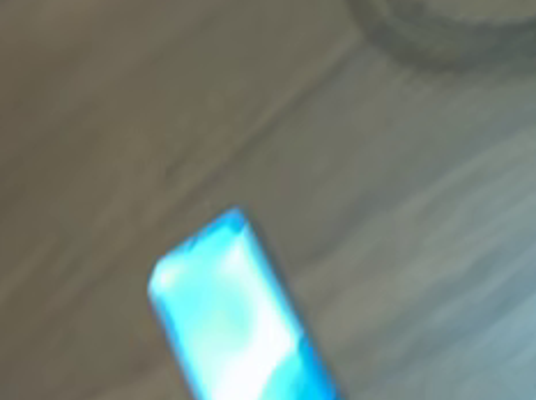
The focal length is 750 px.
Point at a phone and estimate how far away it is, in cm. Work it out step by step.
Location: (256, 373)
Endpoints: (188, 381), (301, 323)
Size in pixels = sqrt((301 - 188)^2 + (381 - 323)^2) = 127 px
Real size: about 8.0 cm
Distance = focal length * real size / size in pixels = 750 * 8.0 / 127 = 47.2 cm
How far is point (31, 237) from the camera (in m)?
0.538
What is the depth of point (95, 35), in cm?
57.8
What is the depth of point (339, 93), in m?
0.491
